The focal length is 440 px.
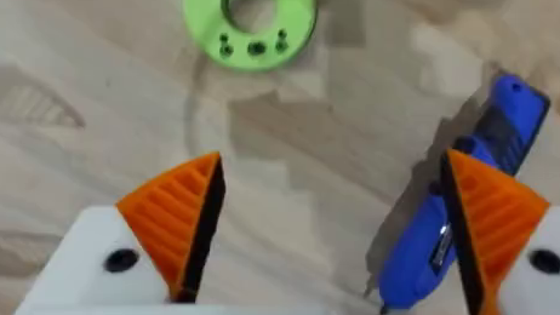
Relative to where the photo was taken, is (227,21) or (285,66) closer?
(227,21)

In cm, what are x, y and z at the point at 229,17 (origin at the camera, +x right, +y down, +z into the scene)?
(-3.5, -9.8, 31.1)

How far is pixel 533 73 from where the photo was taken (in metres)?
0.321

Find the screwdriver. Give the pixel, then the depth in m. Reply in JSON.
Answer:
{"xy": [416, 253], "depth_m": 0.330}

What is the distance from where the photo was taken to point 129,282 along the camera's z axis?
146 mm

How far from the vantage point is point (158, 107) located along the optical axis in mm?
342

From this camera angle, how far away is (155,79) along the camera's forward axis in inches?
13.20

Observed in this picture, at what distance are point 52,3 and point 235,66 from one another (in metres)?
0.135

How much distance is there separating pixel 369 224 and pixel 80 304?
0.267 m

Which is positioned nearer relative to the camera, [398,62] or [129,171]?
[398,62]

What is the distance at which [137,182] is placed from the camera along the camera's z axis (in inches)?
14.33

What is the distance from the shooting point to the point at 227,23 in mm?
300

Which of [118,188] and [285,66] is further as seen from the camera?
[118,188]

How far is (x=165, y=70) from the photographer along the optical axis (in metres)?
0.333

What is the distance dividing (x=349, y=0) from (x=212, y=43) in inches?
3.99

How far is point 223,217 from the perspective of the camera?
372 mm

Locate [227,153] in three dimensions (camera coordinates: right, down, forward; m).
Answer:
(-0.041, -0.004, 0.353)

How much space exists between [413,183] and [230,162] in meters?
0.149
